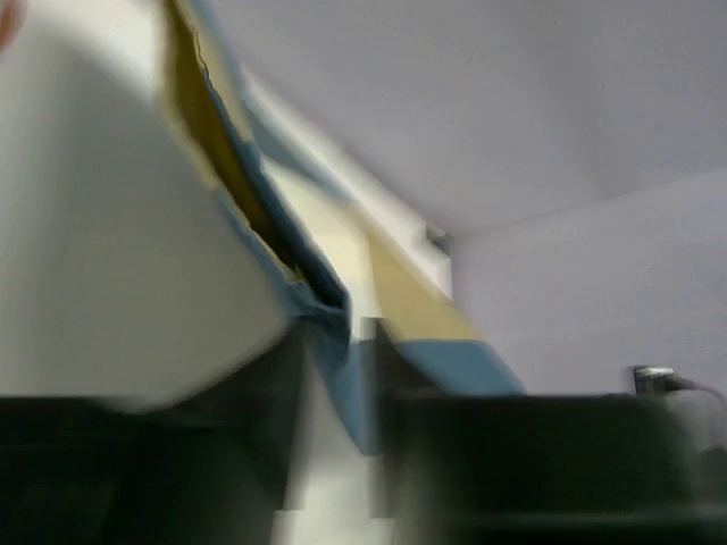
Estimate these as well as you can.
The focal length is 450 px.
[request] What's the distance to the spot at pixel [383, 81] from the camera position?
[reply] 0.606 meters.
[request] Depth of the spot at pixel [510, 362] from the viewer?
[reply] 0.881 meters.
[request] Checking: how far is the spot at pixel [593, 207] from my camera right now?
[reply] 0.874 meters.
[request] Check which of the spot at pixel [611, 518] and the spot at pixel [503, 87] is farther from the camera.
[reply] The spot at pixel [503, 87].
[request] How far away does the spot at pixel [537, 200] sit from the point where this was shot?
[reply] 0.876 meters.
[request] how far away is the spot at pixel [131, 265] from the camera in this shot
[reply] 0.396 meters.
